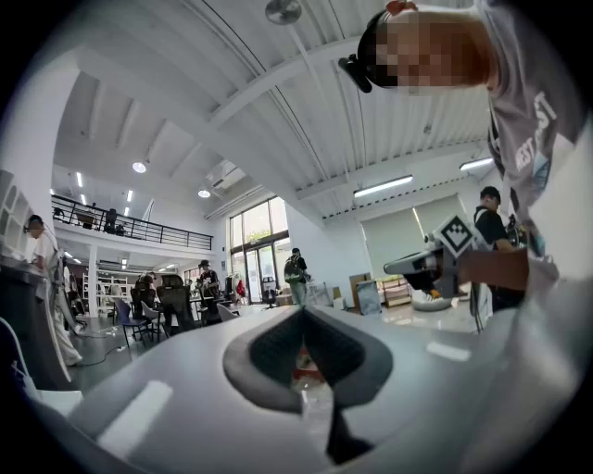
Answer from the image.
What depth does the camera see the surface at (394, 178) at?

107.5 in

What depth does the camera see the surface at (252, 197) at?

241.0 in

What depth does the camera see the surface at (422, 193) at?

139.1 in

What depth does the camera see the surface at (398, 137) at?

64.0 in

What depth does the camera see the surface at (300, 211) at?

124.6 in

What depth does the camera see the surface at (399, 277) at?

139.9 in

